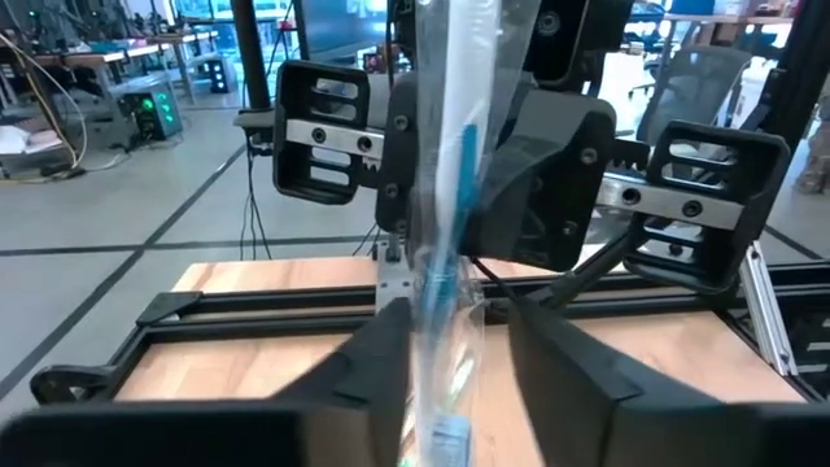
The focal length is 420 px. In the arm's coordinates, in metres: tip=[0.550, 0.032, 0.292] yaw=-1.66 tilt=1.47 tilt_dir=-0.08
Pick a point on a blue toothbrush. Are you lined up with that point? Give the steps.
Blue toothbrush: at (445, 195)
Where the gripper would land if lowered straight down: (457, 310)
Gap right in the image ≈ -0.002 m
Gap up in the image ≈ 0.005 m
Image right, in the arm's axes = (cos(yaw), sin(yaw)) = (cos(-1.66), sin(-1.66)) = (-0.089, -0.996)
Image up, in the arm's axes = (-sin(yaw), cos(yaw)) = (0.996, -0.089)
Move = gap right · image right + gap up · image up = -0.002 · (-0.089, -0.996) + 0.005 · (0.996, -0.089) = (0.005, 0.002) m
New position = tip + move = (0.550, 0.032) + (0.005, 0.002) = (0.555, 0.034) m
Distance to move = √(0.005² + 0.002²) = 0.005 m
Lined up (within 0.02 m)? 0.005 < 0.02, so yes
